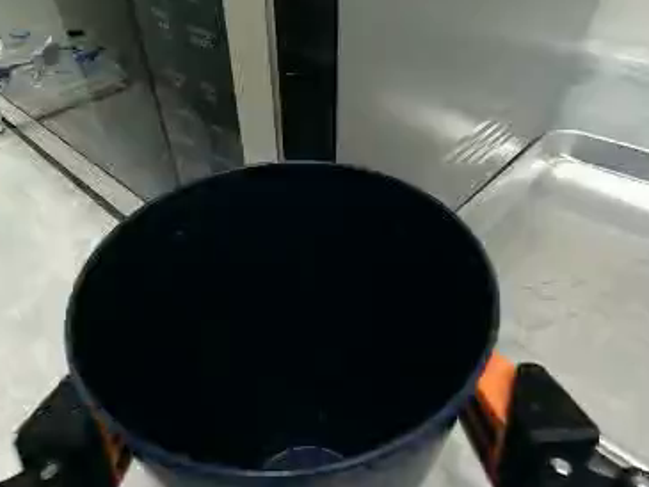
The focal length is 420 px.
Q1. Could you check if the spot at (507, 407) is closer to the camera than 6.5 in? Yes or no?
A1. Yes

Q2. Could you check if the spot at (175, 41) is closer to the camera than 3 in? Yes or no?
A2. No

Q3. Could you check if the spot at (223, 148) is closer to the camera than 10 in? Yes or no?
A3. Yes

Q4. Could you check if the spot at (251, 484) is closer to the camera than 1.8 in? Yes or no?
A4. No

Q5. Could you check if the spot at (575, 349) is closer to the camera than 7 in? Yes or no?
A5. No

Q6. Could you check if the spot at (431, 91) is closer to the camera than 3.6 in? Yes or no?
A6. No

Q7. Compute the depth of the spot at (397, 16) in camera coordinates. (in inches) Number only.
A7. 6.5

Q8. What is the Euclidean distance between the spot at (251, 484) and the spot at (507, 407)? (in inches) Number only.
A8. 2.7

